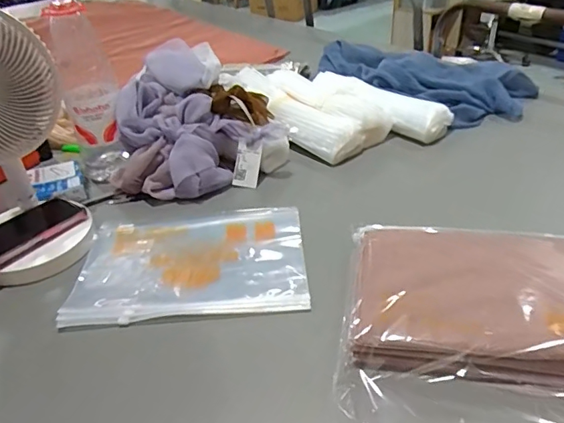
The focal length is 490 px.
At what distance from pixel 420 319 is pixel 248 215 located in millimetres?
321

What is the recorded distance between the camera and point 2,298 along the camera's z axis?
0.621 metres

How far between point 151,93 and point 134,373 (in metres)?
0.471

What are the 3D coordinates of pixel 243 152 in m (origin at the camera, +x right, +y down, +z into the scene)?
(-0.063, -0.096, 0.808)

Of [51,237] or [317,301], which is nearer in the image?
[317,301]

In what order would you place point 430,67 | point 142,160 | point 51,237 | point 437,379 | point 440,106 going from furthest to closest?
point 430,67
point 440,106
point 142,160
point 51,237
point 437,379

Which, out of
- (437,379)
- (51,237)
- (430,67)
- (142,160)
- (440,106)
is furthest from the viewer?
(430,67)

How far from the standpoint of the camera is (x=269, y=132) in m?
0.804

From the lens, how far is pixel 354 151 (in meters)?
0.869

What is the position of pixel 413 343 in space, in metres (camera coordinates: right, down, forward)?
(0.130, 0.130, 0.487)

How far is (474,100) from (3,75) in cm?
80.9

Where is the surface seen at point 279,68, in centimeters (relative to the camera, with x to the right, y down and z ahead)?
(-0.5, -31.2, 108.7)

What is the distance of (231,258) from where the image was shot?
2.164ft

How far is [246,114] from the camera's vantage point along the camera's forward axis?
2.702 feet

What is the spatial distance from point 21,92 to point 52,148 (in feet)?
1.123

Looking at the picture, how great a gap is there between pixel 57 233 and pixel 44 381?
0.749 feet

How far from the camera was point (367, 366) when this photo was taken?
18.78 inches

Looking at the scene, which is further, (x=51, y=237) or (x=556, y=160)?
(x=556, y=160)

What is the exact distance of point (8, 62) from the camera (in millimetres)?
611

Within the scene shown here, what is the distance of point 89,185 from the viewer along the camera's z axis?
830 mm

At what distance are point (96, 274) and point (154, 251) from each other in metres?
0.082

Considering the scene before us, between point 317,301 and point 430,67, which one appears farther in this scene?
point 430,67

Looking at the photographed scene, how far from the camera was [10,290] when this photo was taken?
630 millimetres
